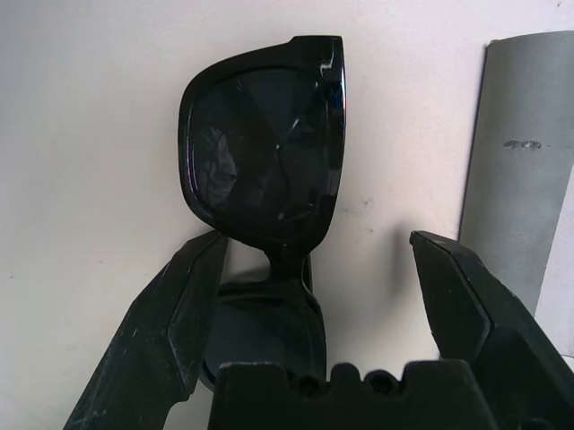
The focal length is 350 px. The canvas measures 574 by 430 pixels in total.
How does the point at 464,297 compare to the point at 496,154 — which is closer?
the point at 464,297

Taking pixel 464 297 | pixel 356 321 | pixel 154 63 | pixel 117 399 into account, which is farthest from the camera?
pixel 356 321

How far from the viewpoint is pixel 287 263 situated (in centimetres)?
12.2

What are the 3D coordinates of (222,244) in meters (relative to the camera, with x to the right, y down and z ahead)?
(-0.020, 0.010, 0.118)

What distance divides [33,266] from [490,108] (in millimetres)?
170

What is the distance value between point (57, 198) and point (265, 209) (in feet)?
0.223

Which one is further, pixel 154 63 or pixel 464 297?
pixel 154 63

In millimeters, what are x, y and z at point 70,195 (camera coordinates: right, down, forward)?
(-70, -6, 116)

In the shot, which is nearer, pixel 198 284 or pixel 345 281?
pixel 198 284

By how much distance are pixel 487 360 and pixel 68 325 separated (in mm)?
136

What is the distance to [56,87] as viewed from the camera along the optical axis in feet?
0.345

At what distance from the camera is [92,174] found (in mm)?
115

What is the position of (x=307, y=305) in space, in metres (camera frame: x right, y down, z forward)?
(0.009, 0.032, 0.128)

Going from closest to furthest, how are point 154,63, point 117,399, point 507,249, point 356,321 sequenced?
point 117,399 < point 154,63 < point 507,249 < point 356,321

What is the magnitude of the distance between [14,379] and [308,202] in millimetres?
131

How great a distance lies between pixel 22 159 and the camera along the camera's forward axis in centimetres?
11.0

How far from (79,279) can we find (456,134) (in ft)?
0.489

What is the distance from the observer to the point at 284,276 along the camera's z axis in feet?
0.409

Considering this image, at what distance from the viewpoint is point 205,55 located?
0.110 m

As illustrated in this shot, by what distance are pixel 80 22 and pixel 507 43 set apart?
135 mm

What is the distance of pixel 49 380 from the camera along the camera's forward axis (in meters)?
0.138

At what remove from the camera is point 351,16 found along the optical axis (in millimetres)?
114

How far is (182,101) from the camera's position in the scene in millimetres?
111
